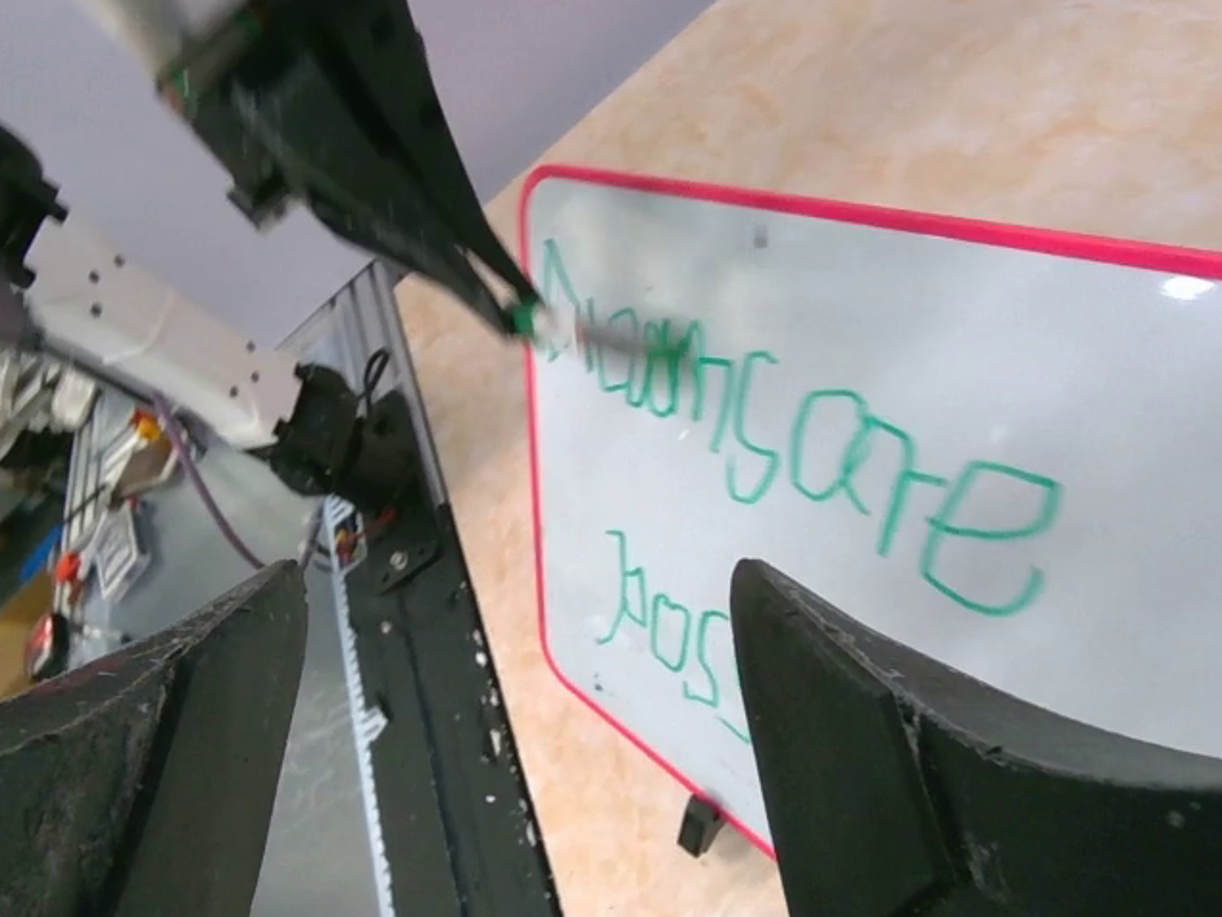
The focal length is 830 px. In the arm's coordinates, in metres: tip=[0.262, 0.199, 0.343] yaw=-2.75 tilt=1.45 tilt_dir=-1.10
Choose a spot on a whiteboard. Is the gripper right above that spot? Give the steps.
Whiteboard: at (1009, 425)
Spot straight below the gripper: (934, 821)
Error right in the image: about 0.083 m
Error up in the image: about 0.075 m
Image right, in the arm's axes = (cos(yaw), sin(yaw)) = (cos(-2.75), sin(-2.75)) = (-0.924, -0.382)
Image up, in the arm's axes = (-sin(yaw), cos(yaw)) = (0.382, -0.924)
Move = error right * image right + error up * image up = 0.083 * (-0.924, -0.382) + 0.075 * (0.382, -0.924) = (-0.048, -0.101) m
Target = tip + move = (0.262, 0.199) + (-0.048, -0.101) = (0.214, 0.098) m
Length of the move = sqrt((-0.048)^2 + (-0.101)^2) = 0.112 m
Lined up (within 0.02 m)? 0.112 >= 0.02, so no
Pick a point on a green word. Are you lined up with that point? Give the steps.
Green word: at (694, 389)
Spot straight below the gripper: (934, 821)
Error right in the image: about -0.020 m
Error up in the image: about 0.145 m
Image right, in the arm's axes = (cos(yaw), sin(yaw)) = (cos(-2.75), sin(-2.75)) = (-0.924, -0.382)
Image up, in the arm's axes = (-sin(yaw), cos(yaw)) = (0.382, -0.924)
Move = error right * image right + error up * image up = -0.020 * (-0.924, -0.382) + 0.145 * (0.382, -0.924) = (0.074, -0.126) m
Target = tip + move = (0.262, 0.199) + (0.074, -0.126) = (0.336, 0.073) m
Length of the move = sqrt(0.074^2 + (-0.126)^2) = 0.146 m
Lined up (within 0.02 m)? 0.146 >= 0.02, so no
